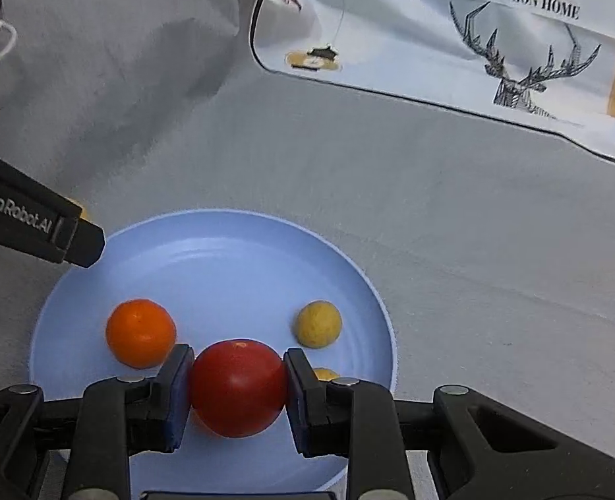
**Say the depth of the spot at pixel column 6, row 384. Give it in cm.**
23.0 cm, roughly.

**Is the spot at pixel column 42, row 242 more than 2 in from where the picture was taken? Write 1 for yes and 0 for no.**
1

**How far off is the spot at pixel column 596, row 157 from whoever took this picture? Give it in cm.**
About 44.3 cm from the camera.

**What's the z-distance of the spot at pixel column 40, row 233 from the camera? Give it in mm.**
Looks like 110 mm.

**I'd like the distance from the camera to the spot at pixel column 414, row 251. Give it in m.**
I'd say 0.349 m.

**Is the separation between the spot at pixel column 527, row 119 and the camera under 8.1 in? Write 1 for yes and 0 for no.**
0

